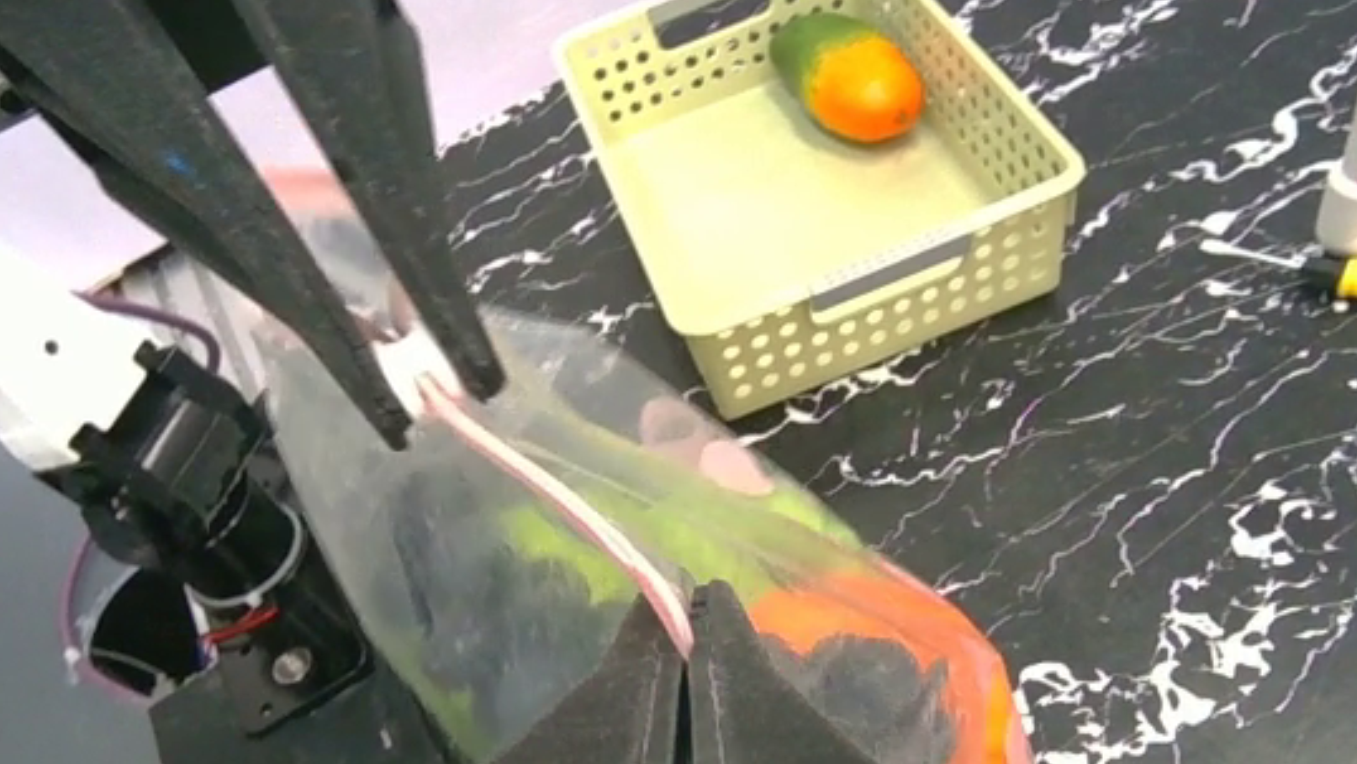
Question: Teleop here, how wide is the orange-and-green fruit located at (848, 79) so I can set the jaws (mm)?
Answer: 65 mm

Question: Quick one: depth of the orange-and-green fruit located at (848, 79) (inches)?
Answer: 25.3 in

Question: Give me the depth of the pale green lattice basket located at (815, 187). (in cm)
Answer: 66.7 cm

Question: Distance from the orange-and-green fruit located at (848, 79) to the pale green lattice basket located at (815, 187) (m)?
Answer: 0.065 m

